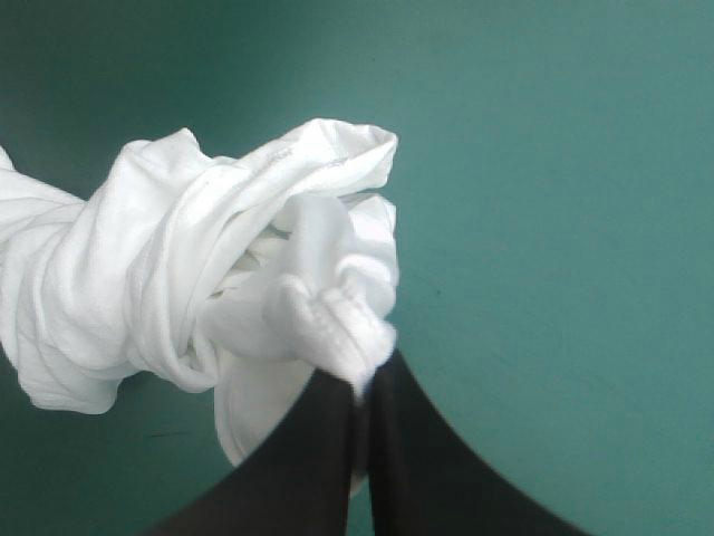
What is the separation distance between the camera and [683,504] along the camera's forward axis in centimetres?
32.1

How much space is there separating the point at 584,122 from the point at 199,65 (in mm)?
234

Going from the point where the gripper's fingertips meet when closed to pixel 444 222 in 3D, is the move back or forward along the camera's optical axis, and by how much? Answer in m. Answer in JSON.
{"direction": "forward", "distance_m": 0.206}

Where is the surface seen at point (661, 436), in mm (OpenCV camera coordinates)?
(178, 113, 324)

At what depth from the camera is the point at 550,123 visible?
1.106 ft

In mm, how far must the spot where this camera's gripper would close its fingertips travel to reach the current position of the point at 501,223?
229

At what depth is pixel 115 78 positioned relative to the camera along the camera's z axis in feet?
1.07

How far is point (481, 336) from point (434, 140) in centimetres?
12.0

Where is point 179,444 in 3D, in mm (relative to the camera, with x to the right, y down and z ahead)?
(-98, 113, 308)

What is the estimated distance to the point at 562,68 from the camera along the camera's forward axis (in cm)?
34.0

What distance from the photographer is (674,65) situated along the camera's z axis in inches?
13.53

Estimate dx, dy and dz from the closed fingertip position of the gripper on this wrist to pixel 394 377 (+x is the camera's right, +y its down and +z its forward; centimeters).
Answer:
(0.6, -0.7, -2.0)

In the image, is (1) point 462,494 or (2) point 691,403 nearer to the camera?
(1) point 462,494

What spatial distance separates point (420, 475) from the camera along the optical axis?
0.238 feet

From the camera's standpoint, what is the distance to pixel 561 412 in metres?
0.32

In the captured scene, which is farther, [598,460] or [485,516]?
[598,460]

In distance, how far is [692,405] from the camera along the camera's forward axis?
0.33m

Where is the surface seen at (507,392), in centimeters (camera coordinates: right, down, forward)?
(8.8, 8.8, 32.2)

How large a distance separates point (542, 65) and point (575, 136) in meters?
0.05

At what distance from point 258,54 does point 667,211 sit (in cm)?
26.4

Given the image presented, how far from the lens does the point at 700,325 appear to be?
0.33 meters

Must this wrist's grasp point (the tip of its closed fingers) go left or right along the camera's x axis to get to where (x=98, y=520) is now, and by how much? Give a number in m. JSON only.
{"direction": "left", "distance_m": 0.141}

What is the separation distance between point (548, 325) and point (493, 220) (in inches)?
2.74

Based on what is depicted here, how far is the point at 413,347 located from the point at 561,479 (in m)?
0.11

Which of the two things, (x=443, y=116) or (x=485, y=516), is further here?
(x=443, y=116)
